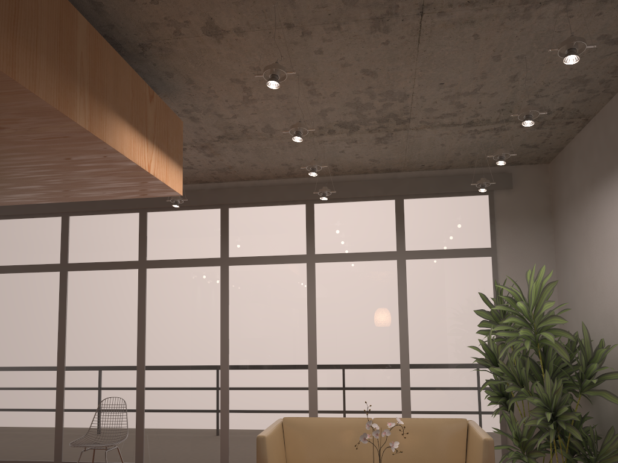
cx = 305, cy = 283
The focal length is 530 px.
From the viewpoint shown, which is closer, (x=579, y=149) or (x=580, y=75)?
(x=580, y=75)

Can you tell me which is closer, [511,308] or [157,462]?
[511,308]

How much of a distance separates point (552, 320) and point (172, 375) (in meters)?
4.13

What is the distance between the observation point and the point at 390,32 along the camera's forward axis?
3255mm

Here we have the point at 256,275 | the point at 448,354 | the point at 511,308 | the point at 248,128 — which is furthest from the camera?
the point at 256,275

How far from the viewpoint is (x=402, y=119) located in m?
4.57

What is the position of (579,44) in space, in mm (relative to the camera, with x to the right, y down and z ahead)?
(1761, -1533, 3415)

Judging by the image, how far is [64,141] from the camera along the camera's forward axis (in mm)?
2866

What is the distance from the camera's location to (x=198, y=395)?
6140mm

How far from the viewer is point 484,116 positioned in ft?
14.9

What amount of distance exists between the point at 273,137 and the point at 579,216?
2950 millimetres

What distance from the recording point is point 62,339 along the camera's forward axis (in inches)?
254

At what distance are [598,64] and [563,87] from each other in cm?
35

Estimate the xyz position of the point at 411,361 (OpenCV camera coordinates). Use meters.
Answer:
(1.16, 0.86, 5.83)

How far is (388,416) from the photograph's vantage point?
5.81 metres

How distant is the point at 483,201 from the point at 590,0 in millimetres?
3015

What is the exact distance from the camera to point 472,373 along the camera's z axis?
572 centimetres

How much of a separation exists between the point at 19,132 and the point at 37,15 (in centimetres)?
63

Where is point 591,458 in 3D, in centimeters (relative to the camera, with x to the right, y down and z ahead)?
(215, 132, 400)

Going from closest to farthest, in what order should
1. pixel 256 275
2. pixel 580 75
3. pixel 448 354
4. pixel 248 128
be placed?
1. pixel 580 75
2. pixel 248 128
3. pixel 448 354
4. pixel 256 275

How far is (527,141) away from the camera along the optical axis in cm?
515

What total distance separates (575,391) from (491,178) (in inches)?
94.2
